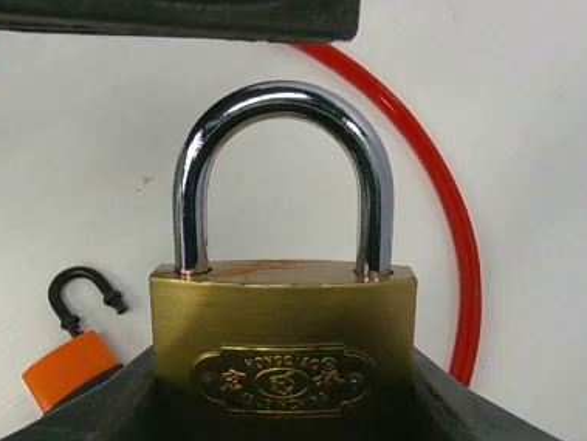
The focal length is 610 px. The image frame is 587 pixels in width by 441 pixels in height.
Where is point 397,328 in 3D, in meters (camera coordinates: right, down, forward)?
(0.019, 0.020, 0.108)

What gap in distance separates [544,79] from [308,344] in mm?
394

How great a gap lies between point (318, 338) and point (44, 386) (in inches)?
8.99

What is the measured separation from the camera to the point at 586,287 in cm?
36.6

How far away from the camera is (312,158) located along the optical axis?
1.270ft

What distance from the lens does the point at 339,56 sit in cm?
41.5

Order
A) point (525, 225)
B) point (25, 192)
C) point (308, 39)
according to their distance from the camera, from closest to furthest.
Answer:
point (308, 39) → point (25, 192) → point (525, 225)

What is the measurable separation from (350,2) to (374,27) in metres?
0.373

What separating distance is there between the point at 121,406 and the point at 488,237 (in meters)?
0.317

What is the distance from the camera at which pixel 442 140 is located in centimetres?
40.5

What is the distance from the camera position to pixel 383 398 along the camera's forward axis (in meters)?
0.109

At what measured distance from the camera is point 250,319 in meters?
0.105

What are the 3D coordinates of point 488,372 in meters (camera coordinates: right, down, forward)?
(0.110, 0.085, 0.335)

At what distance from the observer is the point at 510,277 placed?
14.33 inches

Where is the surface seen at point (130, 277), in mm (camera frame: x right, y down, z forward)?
(-91, 33, 339)

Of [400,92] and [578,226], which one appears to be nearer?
[578,226]

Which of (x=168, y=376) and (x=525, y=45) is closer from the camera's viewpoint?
(x=168, y=376)

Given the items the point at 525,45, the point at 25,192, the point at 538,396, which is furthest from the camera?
the point at 525,45

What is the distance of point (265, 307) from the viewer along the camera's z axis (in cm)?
10.4

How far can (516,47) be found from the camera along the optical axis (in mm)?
449

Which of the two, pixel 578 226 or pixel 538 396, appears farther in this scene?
pixel 578 226

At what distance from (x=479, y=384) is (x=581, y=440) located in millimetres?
63

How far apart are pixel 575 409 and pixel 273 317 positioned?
291 millimetres
